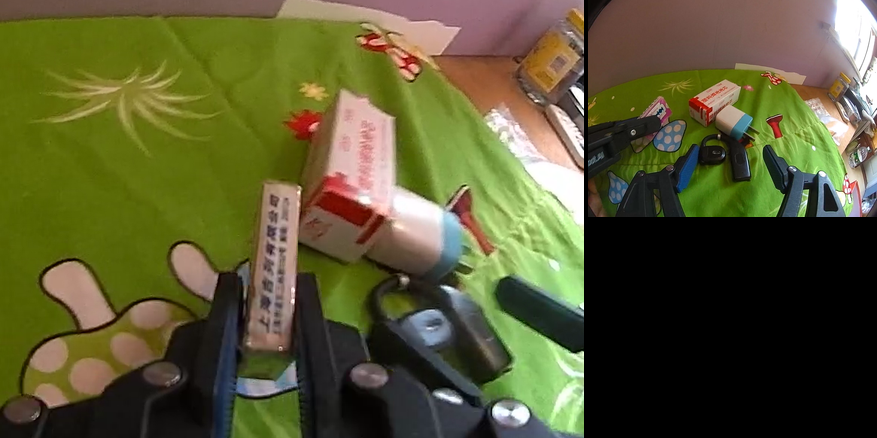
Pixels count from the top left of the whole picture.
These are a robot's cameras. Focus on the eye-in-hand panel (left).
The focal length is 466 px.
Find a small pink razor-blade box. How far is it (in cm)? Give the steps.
Pixel: (274, 275)
Edges: (250, 277), (295, 282)
Size in pixels = √((295 − 250)² + (282 − 277)²) = 45 px
True size ≈ 1.1 cm
Distance = focal length × true size ÷ size in pixels = 466 × 1.1 ÷ 45 = 11.4 cm
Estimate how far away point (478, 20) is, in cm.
52.1
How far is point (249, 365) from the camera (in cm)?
10.8
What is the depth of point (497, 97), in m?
0.540
